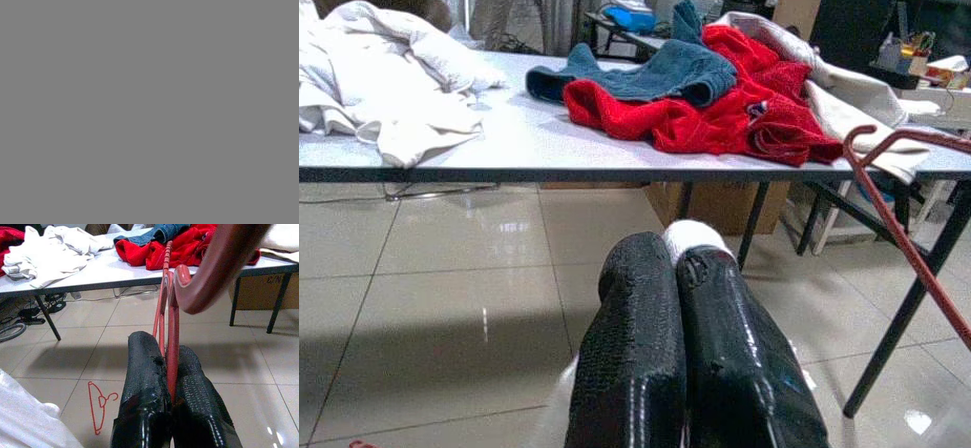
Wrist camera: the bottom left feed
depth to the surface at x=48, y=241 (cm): 66.4
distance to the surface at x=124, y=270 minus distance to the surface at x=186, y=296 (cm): 46.7
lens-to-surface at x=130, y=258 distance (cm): 52.3
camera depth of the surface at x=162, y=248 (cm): 45.9
